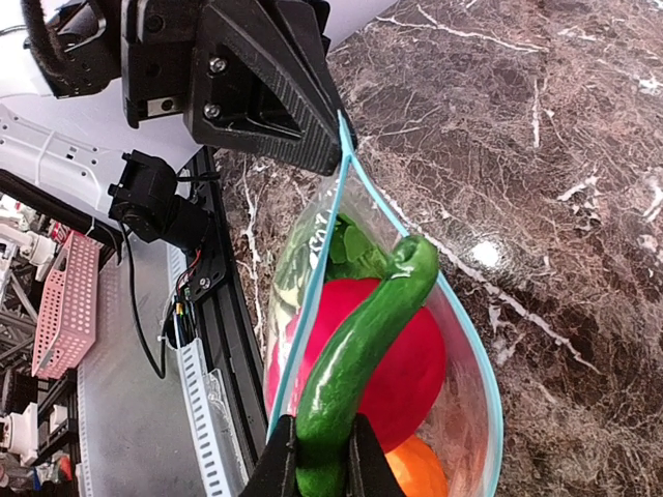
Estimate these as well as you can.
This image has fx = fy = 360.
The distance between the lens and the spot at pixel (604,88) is 0.228 m.
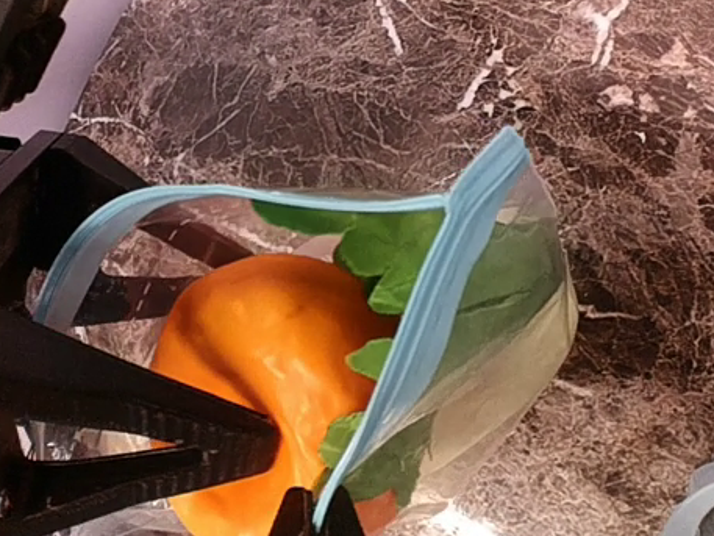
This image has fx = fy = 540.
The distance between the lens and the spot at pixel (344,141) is 0.292 m.
